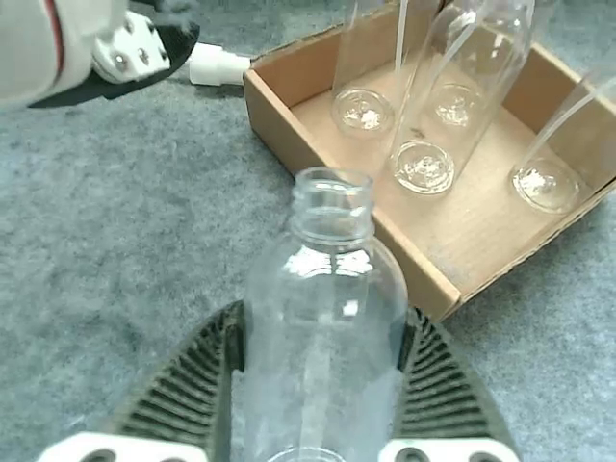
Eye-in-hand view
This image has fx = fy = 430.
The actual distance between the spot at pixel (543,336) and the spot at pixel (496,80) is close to 0.122 metres.
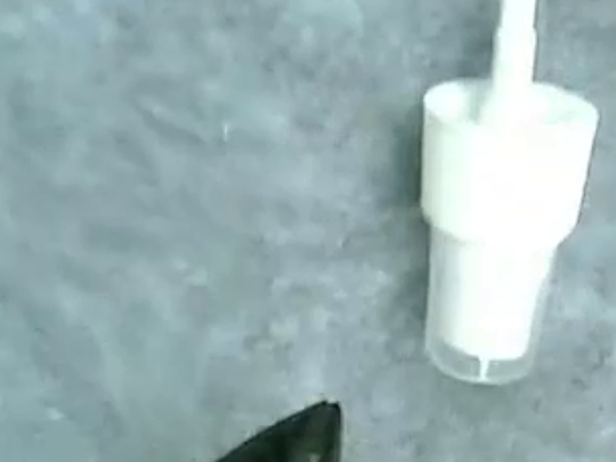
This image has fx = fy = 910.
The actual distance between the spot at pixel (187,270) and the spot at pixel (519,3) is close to 0.068 metres.
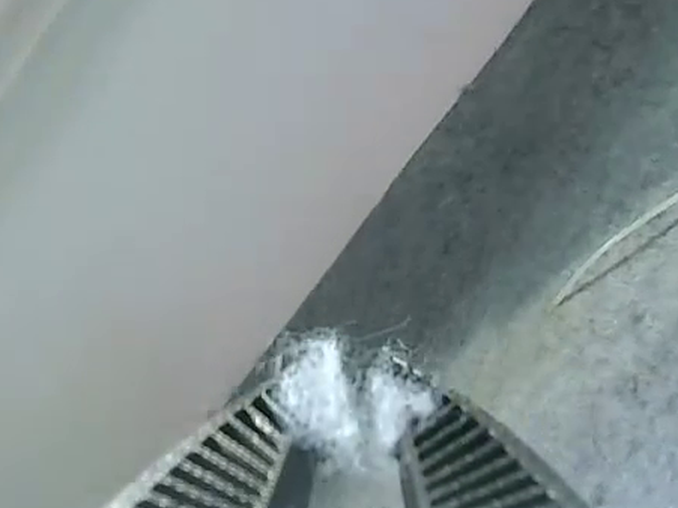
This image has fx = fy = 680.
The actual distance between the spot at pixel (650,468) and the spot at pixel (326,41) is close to 0.273 metres.
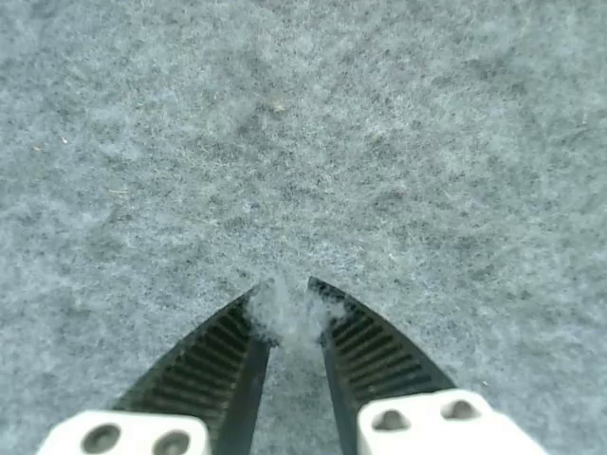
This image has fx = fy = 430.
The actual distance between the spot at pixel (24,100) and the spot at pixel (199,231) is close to 0.077 metres.
